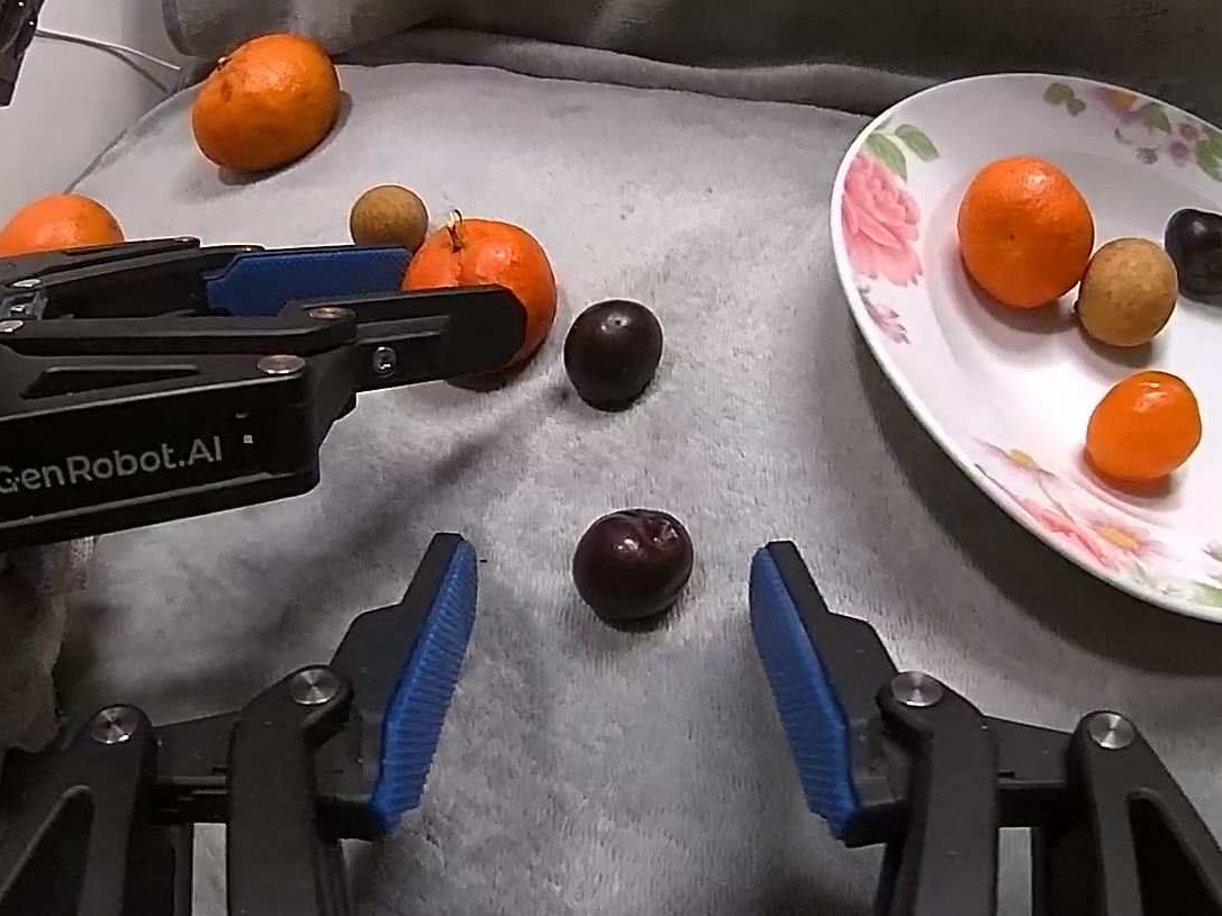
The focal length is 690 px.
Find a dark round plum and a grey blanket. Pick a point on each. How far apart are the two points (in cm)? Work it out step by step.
Dark round plum: at (633, 564), depth ≈ 12.2 cm
Grey blanket: at (715, 795), depth ≈ 10.6 cm
Offset across the image ≈ 4.3 cm
Depth offset = 12.2 - 10.6 = 1.6 cm
Distance = √(offset across the image² + depth offset²) = √(4.3² + 1.6²) = 4.6 cm
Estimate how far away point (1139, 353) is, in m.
0.142
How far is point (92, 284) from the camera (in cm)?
12.5
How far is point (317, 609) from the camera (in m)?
0.144
